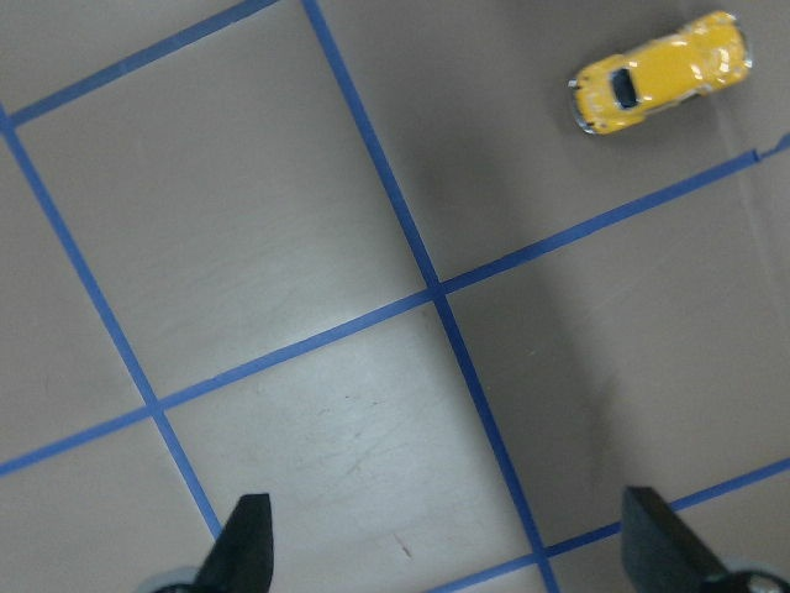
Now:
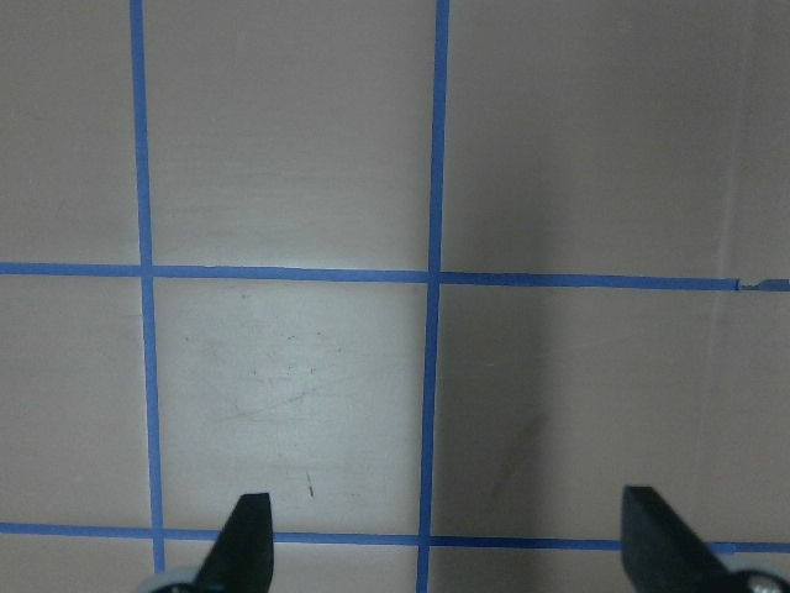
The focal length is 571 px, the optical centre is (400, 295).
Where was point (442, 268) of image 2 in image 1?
[440, 279]
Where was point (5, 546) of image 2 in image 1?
out of view
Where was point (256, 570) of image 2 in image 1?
on the gripper
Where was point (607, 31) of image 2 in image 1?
out of view
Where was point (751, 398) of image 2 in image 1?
out of view
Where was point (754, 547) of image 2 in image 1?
out of view
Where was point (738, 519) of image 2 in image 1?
out of view
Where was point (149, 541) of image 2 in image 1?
out of view
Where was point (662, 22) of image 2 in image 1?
out of view
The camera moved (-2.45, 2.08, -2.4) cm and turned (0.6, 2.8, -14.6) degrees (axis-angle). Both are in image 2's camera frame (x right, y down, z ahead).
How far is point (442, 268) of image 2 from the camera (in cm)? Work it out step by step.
Same point in image 1: (440, 279)
Lens distortion: small
Without the rotation = (440, 279) rotated by (-0.6, -2.8, 14.6) degrees = (414, 292)
Shift in x = 414 - 442 = -28 px
Pixels from centre = 414 - 400 = 14 px
Depth = (focal length × move right - pixels from centre × move ahead) / shift = (571 × (-2.45) - 14 × (-2.4)) / (-28) = (-1398.95 - (-33.6)) / (-28) = -1365.35 / (-28) = 48.8 cm
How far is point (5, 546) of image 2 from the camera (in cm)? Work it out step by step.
Same point in image 1: out of view, so can't triangulate
Depth ≈ 52.3 cm
